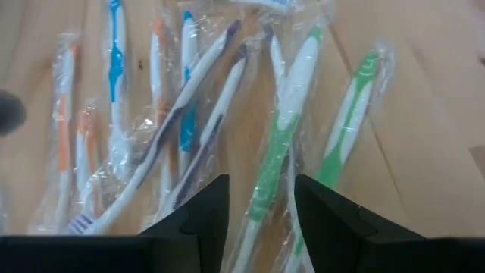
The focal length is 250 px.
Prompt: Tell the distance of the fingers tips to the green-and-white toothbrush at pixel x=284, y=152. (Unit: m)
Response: Close to 0.035 meters.

